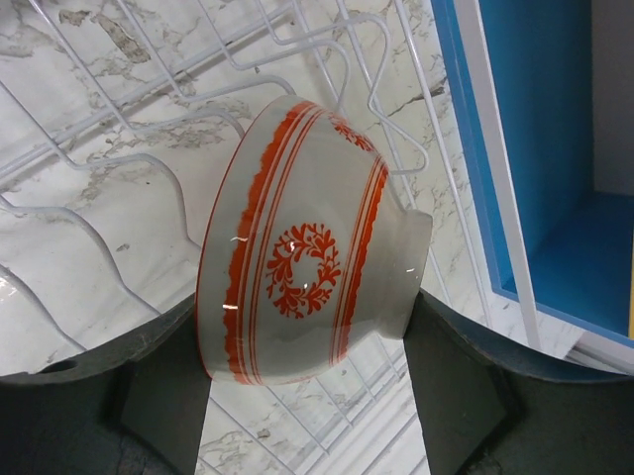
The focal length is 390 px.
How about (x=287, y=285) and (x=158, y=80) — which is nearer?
(x=287, y=285)

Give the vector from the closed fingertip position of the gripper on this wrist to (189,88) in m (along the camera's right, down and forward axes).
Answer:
(-0.067, -0.103, 0.061)

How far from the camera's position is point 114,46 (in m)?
0.19

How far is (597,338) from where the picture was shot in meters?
0.62

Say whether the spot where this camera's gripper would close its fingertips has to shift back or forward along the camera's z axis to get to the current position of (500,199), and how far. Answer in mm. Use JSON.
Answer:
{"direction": "forward", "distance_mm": 57}

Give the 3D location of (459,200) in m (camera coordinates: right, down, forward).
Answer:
(0.131, -0.035, 0.352)

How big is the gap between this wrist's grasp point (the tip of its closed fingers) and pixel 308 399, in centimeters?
20.6

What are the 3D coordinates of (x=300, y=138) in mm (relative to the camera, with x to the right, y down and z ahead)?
(-4, -30, 114)

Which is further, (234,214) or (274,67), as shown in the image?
(274,67)

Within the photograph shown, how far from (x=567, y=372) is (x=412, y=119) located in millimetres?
268

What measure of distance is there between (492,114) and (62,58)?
0.657ft

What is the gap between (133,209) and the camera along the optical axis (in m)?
0.21

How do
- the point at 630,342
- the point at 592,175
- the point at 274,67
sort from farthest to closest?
the point at 592,175
the point at 630,342
the point at 274,67

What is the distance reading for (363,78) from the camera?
26.9cm

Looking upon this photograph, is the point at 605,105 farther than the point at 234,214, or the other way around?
the point at 605,105

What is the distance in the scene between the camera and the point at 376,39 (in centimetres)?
26.7

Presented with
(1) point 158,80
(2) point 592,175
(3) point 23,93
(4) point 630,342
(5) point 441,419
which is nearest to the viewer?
(5) point 441,419

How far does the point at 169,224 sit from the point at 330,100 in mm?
132

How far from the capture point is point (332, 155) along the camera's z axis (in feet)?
0.38

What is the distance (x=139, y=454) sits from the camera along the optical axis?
7.8cm

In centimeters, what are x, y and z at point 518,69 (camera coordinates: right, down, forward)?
(18.0, -14.9, 33.9)

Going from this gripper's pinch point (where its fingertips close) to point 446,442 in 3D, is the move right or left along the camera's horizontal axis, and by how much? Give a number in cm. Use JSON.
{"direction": "right", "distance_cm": 3.4}

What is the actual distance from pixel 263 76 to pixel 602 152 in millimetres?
434

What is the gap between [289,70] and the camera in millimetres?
238

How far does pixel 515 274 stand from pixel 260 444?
0.23 meters

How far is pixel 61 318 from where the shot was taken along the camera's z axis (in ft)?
0.67

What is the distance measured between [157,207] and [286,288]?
0.14 metres
